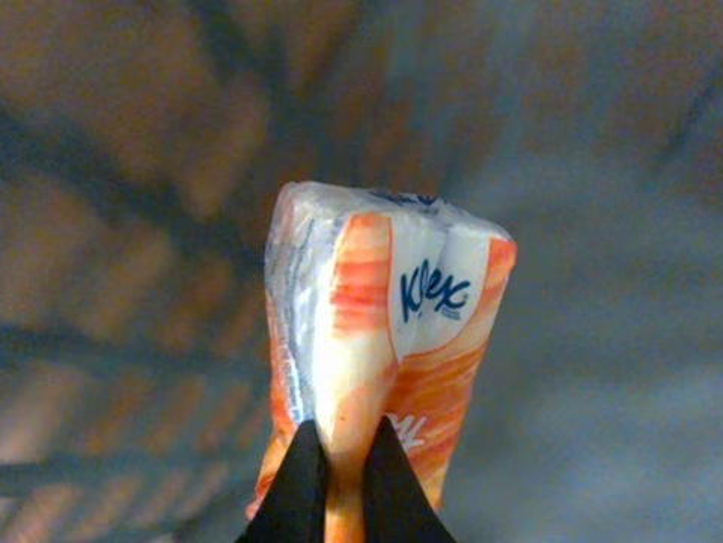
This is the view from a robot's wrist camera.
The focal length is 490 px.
How far away does the point at <353, 469> sit from the point where this was shot?
(A) 171 mm
(B) 83 mm
(B)

How far does the camera sit from the point at <464, 306>?
(A) 99 mm
(B) 141 mm
(C) 69 mm
(A)

Say how far the point at <464, 306> is from the point at <711, 306>.
(A) 70 mm
(B) 100 mm
(B)

So how far away from us is the point at <699, 362> in this picture?
(A) 86 mm
(B) 28 mm
(C) 49 mm
(D) 149 mm
(D)

Am I right that the point at <362, 311> is closer to the camera than the point at <677, 350>, or not?
(A) Yes
(B) No
(A)

